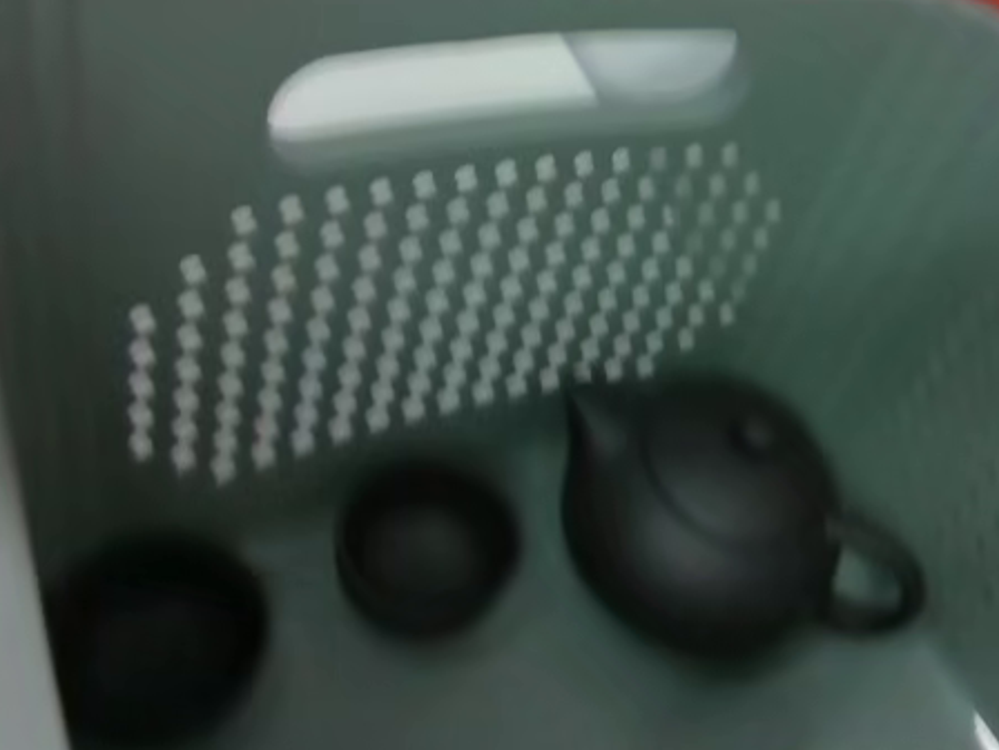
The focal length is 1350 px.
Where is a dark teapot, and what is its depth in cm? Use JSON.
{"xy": [712, 532], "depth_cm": 34.8}
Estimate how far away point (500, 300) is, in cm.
34.1
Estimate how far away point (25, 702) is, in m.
0.17
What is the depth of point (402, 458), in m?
0.37
